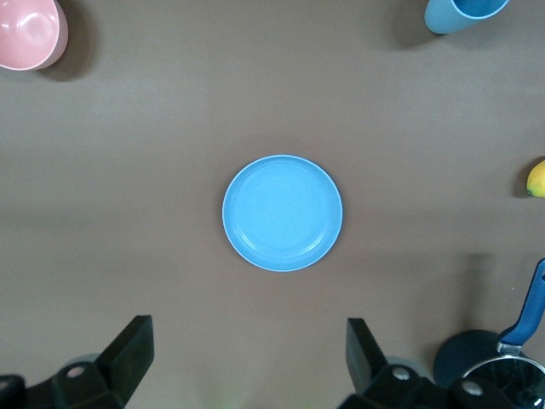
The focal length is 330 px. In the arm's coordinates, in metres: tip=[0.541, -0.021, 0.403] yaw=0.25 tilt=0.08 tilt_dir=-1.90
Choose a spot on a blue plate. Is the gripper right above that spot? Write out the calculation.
Blue plate: at (283, 206)
Spot straight below the gripper: (275, 198)
Gap right in the picture ≈ 0.012 m
Gap up in the picture ≈ -0.013 m
Picture right, in the arm's axes = (cos(yaw), sin(yaw)) = (cos(0.25), sin(0.25)) = (0.969, 0.247)
Picture up, in the arm's axes = (-sin(yaw), cos(yaw)) = (-0.247, 0.969)
Move = gap right × picture right + gap up × picture up = 0.012 × (0.969, 0.247) + (-0.013) × (-0.247, 0.969) = (0.015, -0.010) m
Goal = tip + move = (0.541, -0.021) + (0.015, -0.010) = (0.556, -0.031) m
Distance to move = √(0.015² + (-0.010)²) = 0.018 m
Lined up (within 0.02 m)? 0.018 < 0.02, so yes
